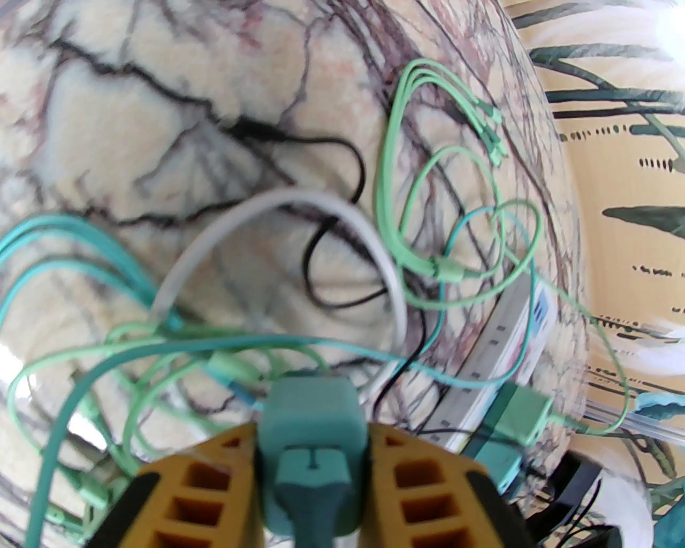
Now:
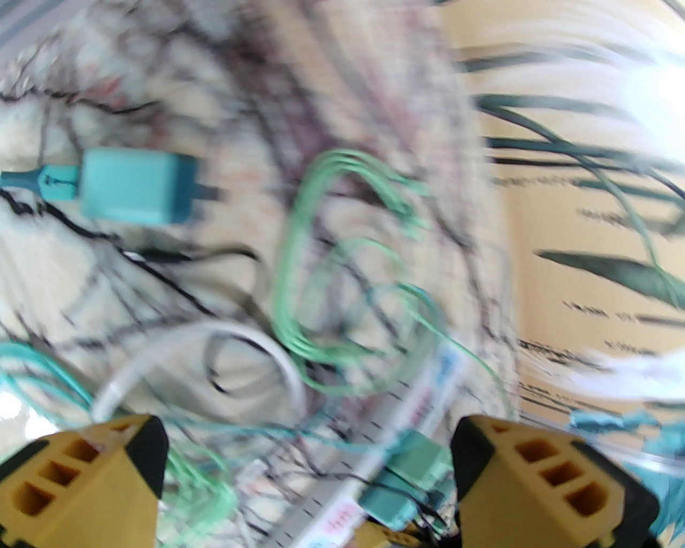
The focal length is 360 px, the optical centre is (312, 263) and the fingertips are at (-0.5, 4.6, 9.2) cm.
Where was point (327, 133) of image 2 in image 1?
[412, 48]
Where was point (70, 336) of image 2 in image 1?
[140, 210]
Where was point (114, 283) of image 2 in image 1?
[202, 152]
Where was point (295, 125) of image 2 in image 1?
[382, 35]
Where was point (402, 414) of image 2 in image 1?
[502, 361]
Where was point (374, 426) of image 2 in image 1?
[473, 375]
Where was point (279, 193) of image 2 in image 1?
[373, 90]
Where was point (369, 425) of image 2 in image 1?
[467, 373]
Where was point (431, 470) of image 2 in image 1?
[537, 425]
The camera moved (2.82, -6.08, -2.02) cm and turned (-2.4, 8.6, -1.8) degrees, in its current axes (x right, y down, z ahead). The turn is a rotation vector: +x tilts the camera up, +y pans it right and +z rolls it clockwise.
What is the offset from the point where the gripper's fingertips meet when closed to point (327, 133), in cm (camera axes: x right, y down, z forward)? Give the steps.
In image 1: (412, 48)
Lens distortion: too large to triangulate
Depth ≈ 20.6 cm
Right of the camera ≈ 0.9 cm
Down from the camera ≈ -7.8 cm
Offset = (right, down, depth) - fingertips = (0.9, -7.8, 20.6) - (-0.5, 4.6, 9.2) = (1.4, -12.4, 11.4) cm
Between the fingers? no
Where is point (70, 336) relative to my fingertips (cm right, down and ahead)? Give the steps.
In image 1: (140, 210)
Lens distortion: too large to triangulate
Depth ≈ 13.3 cm
Right of the camera ≈ -11.1 cm
Down from the camera ≈ 3.3 cm
Offset = (right, down, depth) - fingertips = (-11.1, 3.3, 13.3) - (-0.5, 4.6, 9.2) = (-10.6, -1.3, 4.1) cm
Between the fingers? no
